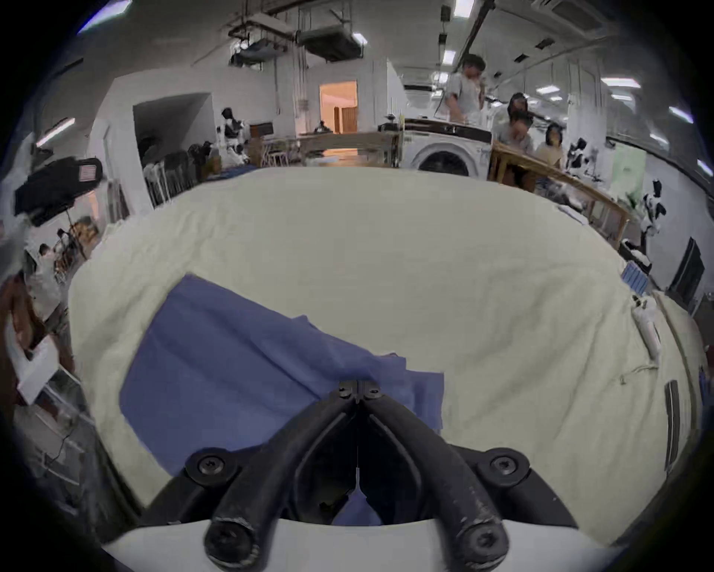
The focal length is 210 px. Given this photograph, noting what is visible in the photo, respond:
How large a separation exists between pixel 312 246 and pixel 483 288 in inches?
8.85

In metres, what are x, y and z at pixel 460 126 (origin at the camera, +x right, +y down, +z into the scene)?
(0.638, -0.982, 0.952)

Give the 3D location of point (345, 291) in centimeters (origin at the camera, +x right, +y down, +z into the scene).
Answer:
(-1.2, 0.5, 21.5)

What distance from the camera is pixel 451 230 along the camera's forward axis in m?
0.32

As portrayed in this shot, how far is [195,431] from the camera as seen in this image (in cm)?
12.8

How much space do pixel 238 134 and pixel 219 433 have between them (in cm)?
426.5

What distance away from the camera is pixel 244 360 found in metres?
0.17

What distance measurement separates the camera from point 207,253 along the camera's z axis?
0.29 metres

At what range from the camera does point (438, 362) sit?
0.491 ft

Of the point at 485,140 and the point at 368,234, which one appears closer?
the point at 368,234

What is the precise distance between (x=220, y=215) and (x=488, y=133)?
4.853ft

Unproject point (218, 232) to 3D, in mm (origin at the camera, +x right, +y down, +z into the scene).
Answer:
(-265, -103, 342)

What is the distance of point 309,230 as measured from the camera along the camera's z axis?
1.054ft

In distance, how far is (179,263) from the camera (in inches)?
10.58

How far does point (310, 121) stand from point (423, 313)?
22.858 ft

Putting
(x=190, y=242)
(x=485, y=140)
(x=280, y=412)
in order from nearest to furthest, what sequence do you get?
(x=280, y=412) < (x=190, y=242) < (x=485, y=140)

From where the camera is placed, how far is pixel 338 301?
20.3 cm

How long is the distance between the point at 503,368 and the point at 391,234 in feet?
0.77

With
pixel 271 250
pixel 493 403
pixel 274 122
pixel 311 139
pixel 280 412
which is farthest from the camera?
pixel 274 122

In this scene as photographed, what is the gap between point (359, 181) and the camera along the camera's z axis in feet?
1.93

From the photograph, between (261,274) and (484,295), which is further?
(261,274)

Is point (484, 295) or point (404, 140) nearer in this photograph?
point (484, 295)

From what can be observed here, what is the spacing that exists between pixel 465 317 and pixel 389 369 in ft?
0.29
